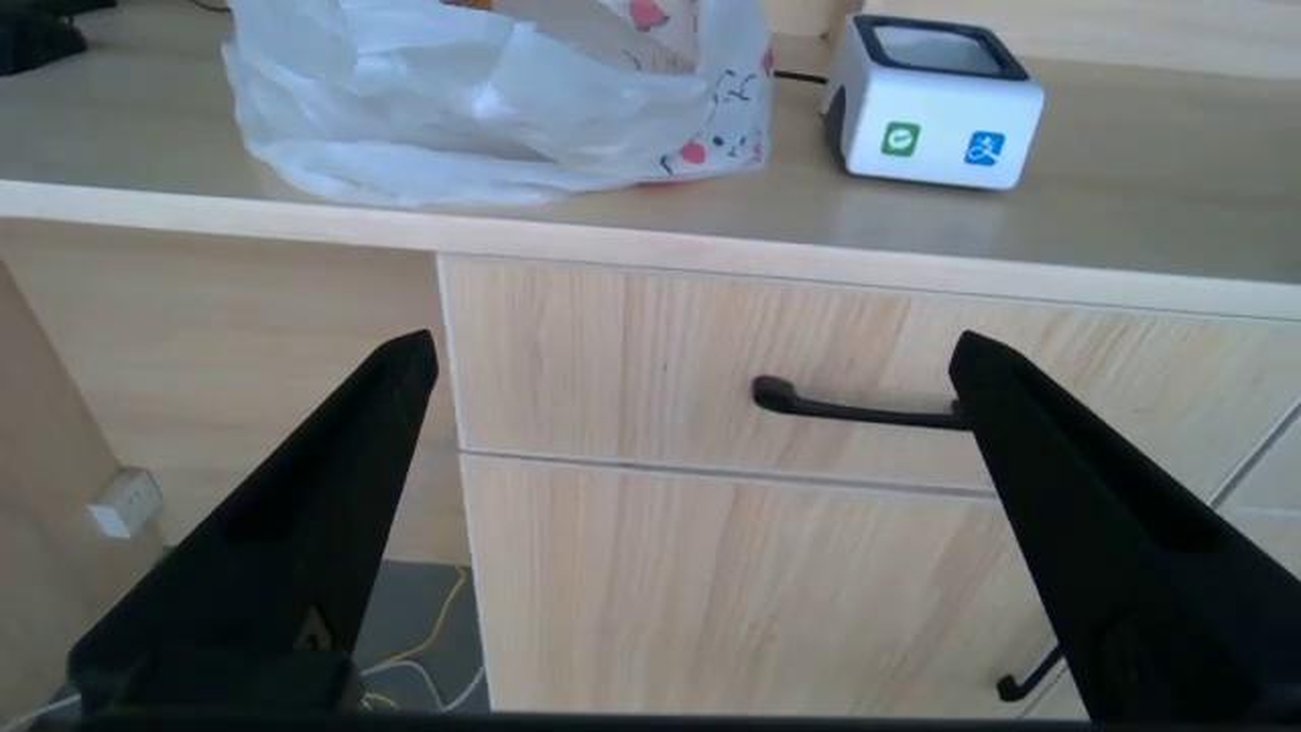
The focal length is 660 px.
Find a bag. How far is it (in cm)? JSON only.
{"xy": [488, 92], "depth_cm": 22.9}
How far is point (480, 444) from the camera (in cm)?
39.6
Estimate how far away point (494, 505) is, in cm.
42.1
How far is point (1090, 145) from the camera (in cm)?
44.0
